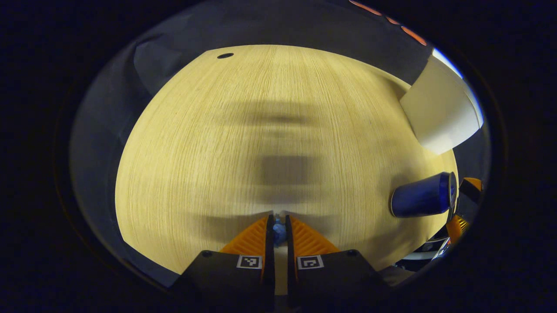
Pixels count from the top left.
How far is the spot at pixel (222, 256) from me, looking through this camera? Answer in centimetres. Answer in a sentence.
Its depth is about 5.2 cm.

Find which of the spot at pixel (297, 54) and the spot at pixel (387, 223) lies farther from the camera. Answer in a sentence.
The spot at pixel (297, 54) is the more distant one.

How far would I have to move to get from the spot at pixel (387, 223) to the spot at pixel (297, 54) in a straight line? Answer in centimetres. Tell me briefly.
Somewhere around 61.1 cm.

